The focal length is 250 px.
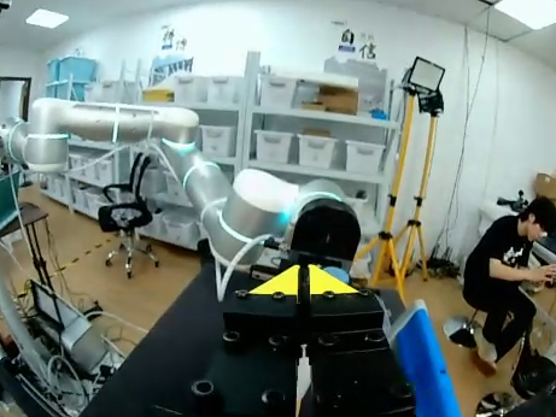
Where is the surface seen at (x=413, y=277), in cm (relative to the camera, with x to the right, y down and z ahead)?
(127.6, 71.2, 215.6)

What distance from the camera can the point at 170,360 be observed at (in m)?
0.48

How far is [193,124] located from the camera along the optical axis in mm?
632

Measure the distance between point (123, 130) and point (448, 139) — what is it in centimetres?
254.6

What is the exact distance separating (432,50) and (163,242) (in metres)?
3.34

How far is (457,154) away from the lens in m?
2.02

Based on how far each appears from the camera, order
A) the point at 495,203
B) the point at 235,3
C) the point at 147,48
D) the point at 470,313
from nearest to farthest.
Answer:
1. the point at 470,313
2. the point at 495,203
3. the point at 235,3
4. the point at 147,48

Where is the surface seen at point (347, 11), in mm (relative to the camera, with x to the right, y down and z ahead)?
(630, -1870, 1826)

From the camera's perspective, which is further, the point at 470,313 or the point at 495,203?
the point at 495,203

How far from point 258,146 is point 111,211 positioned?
52.60 inches

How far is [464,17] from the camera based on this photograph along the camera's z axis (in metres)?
1.43

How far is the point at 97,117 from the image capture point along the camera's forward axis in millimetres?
482

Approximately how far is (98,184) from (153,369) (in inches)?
105.57

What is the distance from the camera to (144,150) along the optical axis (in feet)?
6.87

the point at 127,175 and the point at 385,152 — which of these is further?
the point at 127,175

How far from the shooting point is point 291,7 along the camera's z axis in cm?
191.6

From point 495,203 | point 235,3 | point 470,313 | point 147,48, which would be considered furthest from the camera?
point 147,48

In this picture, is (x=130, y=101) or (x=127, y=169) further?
(x=127, y=169)

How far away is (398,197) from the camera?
2.23 meters

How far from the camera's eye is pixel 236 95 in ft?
6.08

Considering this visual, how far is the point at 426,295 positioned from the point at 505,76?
248.9cm

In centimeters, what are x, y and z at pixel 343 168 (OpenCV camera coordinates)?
(50.2, -30.9, 190.4)

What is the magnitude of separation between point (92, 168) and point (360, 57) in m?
3.09
